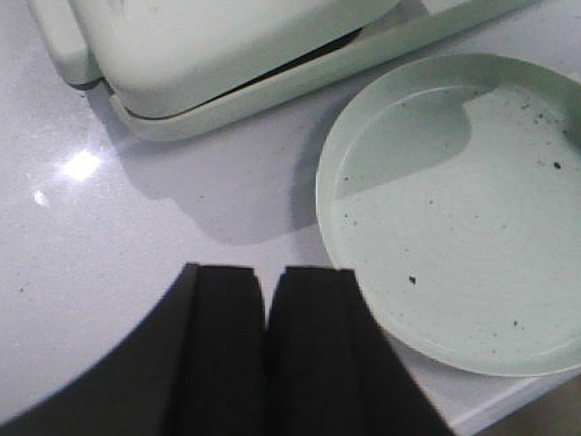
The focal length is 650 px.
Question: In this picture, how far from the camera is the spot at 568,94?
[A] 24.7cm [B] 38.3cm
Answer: B

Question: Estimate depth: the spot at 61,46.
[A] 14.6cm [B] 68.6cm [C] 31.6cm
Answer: C

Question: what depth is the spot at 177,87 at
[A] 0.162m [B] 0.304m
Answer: B

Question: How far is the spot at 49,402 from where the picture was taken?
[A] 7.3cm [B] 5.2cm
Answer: A

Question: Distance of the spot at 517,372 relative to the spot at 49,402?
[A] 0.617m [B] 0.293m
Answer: B

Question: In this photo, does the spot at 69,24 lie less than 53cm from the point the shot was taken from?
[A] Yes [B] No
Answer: A

